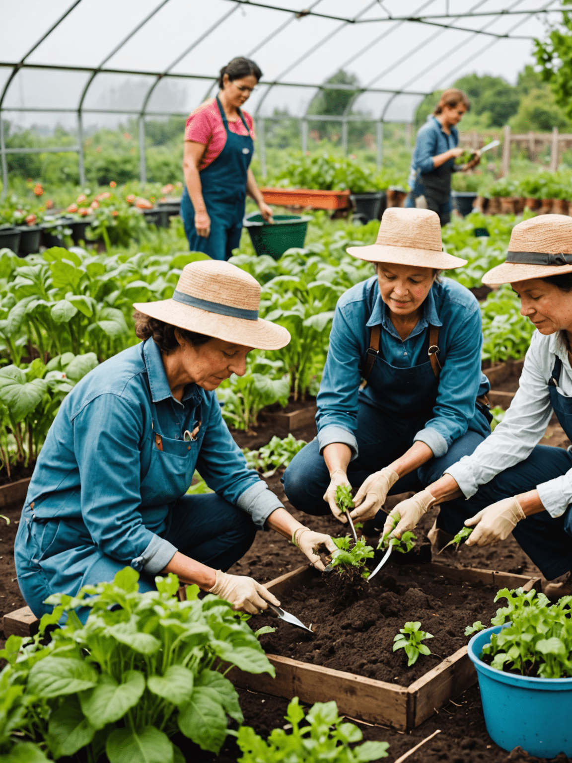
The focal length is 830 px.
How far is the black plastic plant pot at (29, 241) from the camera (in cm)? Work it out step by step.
Edge pixels: (25, 226), (25, 256)
Real span: about 35.3 cm
Apparent span = 256 - 226 = 30 px
Depth = focal length * real span / apparent span = 830 * 35.3 / 30 = 976.6 cm
